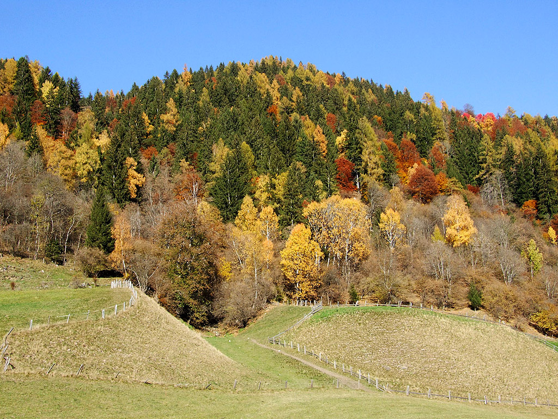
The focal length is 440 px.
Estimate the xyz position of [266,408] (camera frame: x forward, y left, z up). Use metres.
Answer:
(27.56, 0.77, -12.57)

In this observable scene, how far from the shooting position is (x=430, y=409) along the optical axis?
100.0 ft

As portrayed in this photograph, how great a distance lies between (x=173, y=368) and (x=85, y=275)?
117ft

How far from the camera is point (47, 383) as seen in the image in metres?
25.2

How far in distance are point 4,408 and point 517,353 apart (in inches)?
2001

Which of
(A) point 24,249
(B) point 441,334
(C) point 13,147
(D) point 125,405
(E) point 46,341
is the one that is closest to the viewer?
(D) point 125,405

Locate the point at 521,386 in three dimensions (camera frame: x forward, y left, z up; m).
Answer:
(42.59, -23.67, -17.24)

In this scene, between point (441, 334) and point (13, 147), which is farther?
point (13, 147)

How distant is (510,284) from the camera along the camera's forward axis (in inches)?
2889

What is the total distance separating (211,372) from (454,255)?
5638 cm

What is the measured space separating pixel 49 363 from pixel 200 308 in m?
29.8

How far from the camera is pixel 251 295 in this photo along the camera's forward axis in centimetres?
6197

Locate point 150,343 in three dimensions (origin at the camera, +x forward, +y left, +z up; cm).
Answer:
(3556, 1045, -1089)

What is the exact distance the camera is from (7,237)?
62.1m

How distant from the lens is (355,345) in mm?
48406

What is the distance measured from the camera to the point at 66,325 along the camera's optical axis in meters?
32.7

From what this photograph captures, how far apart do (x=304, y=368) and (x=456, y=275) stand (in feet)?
141

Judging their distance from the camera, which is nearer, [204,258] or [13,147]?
[204,258]

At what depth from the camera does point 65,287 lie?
53.3 m

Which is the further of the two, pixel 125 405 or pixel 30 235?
pixel 30 235

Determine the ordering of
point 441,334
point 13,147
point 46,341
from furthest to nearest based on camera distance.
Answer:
point 13,147
point 441,334
point 46,341

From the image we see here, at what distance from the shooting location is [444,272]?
74.2 meters

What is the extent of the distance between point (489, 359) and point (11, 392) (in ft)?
148
